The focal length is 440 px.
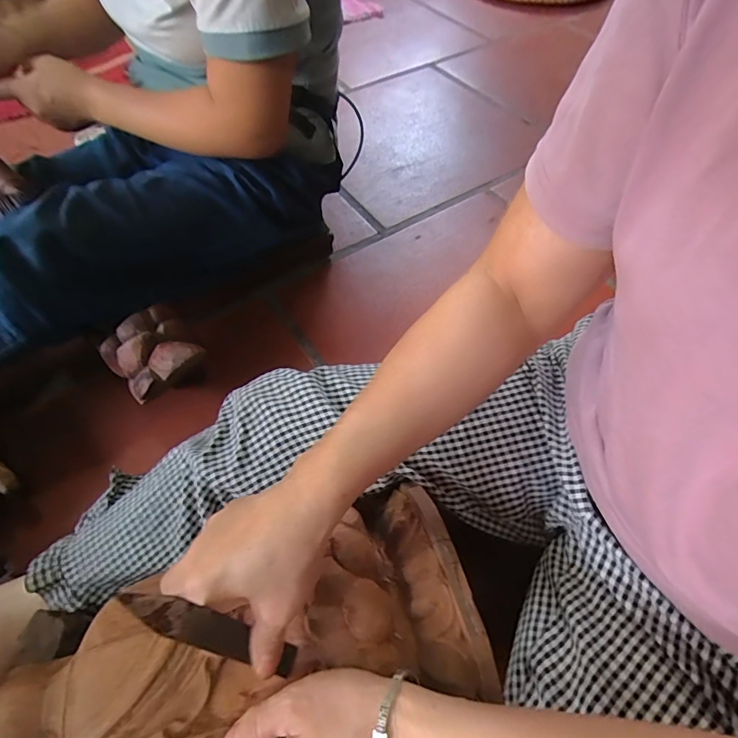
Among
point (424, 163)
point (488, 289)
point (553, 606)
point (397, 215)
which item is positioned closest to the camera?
point (488, 289)

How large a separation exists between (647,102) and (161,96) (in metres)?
0.53

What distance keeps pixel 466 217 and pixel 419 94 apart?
528 mm

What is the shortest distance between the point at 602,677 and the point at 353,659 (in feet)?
0.57

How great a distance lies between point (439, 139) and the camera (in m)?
1.05

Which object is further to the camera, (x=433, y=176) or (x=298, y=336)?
(x=433, y=176)

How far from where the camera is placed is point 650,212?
0.20m

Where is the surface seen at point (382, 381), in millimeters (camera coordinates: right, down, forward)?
(9, 8, 297)

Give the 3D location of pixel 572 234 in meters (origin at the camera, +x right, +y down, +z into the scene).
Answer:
(0.117, -0.077, 0.251)

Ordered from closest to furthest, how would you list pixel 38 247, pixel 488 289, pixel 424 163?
pixel 488 289 < pixel 38 247 < pixel 424 163

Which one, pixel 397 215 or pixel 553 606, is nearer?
pixel 553 606

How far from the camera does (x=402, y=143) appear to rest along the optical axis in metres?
1.02

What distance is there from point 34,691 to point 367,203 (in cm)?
84.6

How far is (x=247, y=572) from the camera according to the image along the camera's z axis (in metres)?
0.25

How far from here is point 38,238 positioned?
437 mm

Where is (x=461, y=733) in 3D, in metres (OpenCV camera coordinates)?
(0.049, 0.192, 0.231)

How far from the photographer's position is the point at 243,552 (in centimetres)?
25.0

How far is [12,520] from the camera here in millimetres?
520

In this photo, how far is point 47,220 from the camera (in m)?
0.45

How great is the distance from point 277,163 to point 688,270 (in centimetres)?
52.1

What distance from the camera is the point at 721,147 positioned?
16.9 cm

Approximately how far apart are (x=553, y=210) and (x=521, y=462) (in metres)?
0.24
